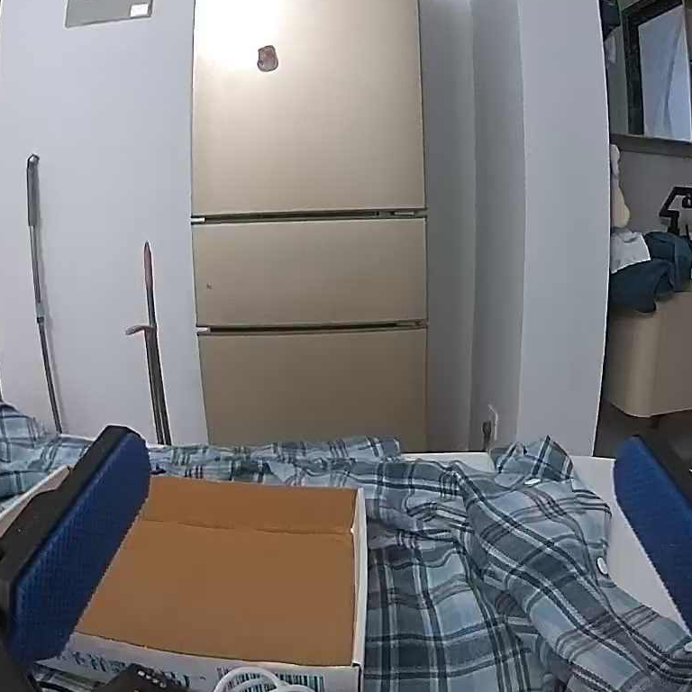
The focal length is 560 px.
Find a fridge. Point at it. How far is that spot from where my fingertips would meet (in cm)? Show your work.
Where the fingertips would meet: pixel (381, 424), depth ~ 12.9 cm
Fridge: pixel (312, 306), depth ~ 122.8 cm
Ahead = object depth - fingertip depth = 122.8 - 12.9 = 109.9 cm
Right of the fingertips ~ -14.6 cm
Down from the fingertips ~ 4.1 cm
Total distance = sqrt(ahead**2 + right**2 + down**2) = sqrt(109.9**2 + (-14.6)**2 + 4.1**2) = 110.9 cm
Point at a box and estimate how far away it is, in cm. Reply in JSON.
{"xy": [222, 578], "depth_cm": 31.6}
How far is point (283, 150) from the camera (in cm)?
118.7
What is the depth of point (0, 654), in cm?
4.1
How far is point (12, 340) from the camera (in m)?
1.66
